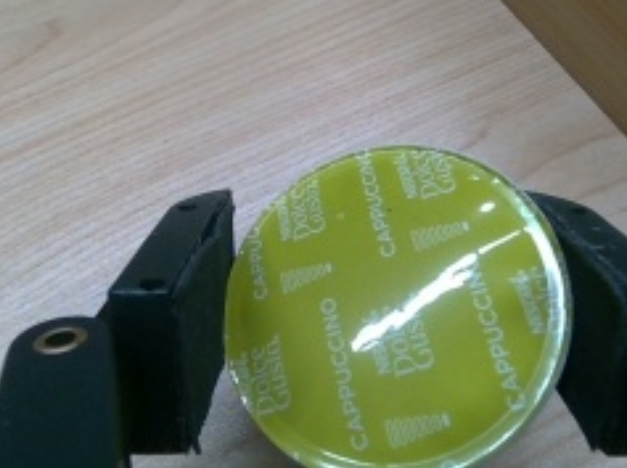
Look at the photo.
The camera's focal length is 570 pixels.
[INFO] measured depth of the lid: 0.074 meters
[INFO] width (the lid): 0.045 meters
